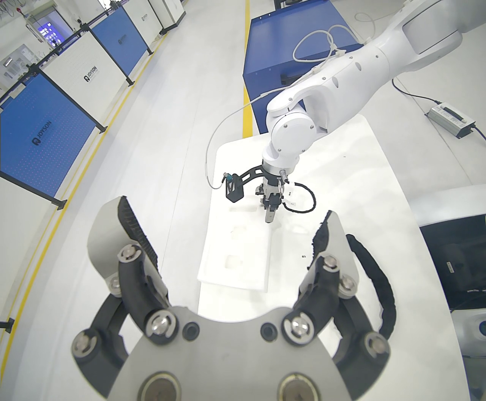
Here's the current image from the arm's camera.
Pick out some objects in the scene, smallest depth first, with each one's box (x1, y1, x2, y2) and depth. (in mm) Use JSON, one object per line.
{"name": "blue metal cabinet", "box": [243, 0, 362, 133], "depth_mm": 646}
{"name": "white partition panel", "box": [43, 32, 125, 121], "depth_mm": 2732}
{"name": "blue partition panel", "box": [92, 8, 147, 75], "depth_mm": 3275}
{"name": "white partition panel", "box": [123, 0, 163, 45], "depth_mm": 3977}

